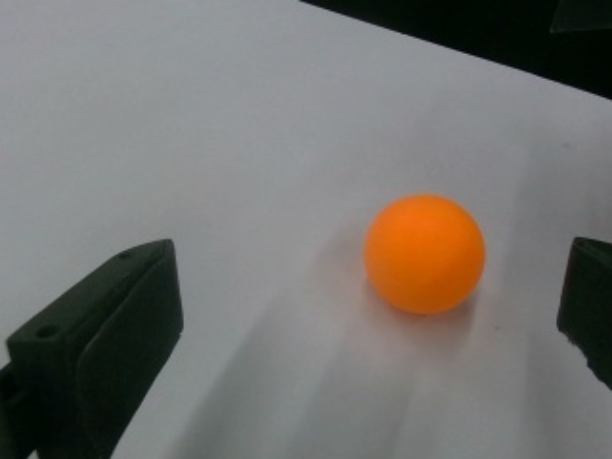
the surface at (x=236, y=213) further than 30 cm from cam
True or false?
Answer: False
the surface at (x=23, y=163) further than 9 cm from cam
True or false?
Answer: True
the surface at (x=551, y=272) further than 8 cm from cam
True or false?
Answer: True
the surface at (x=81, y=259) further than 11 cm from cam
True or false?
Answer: True
